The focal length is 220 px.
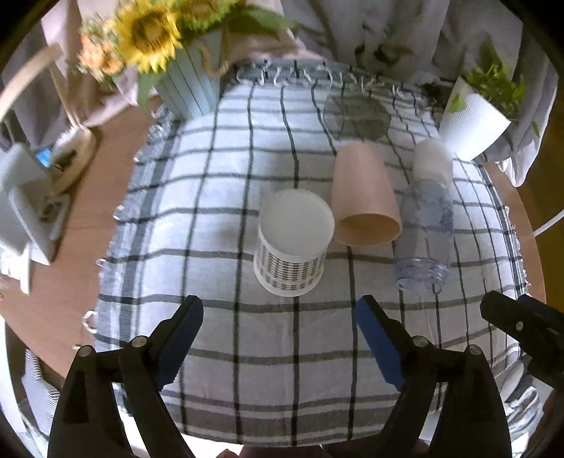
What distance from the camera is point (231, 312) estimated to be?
20.7 centimetres

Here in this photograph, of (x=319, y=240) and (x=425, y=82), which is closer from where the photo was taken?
(x=319, y=240)

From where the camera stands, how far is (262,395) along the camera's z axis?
17.3 cm

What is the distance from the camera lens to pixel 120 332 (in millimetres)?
189

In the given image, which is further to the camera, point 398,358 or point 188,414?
point 188,414

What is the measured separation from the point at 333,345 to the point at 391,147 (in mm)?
316

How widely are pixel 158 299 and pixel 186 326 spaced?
0.152 m

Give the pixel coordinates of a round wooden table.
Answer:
[92,225]

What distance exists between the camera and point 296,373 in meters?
0.183

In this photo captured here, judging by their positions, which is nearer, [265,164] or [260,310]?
[260,310]

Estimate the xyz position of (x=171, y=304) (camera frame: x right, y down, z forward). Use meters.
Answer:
(-0.116, 0.070, 0.206)

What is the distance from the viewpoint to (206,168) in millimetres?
276

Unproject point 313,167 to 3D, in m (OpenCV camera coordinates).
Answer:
(0.046, -0.097, 0.280)

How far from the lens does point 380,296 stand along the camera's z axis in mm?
213

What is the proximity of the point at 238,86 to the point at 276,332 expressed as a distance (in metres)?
0.455

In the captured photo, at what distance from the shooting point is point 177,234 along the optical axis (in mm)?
238

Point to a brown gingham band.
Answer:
(290, 273)

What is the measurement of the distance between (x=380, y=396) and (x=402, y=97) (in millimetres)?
571

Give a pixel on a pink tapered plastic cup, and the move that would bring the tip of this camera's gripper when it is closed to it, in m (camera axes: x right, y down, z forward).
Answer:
(363, 197), offset (0.076, -0.073, 0.053)

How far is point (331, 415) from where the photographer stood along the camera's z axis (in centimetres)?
16.2
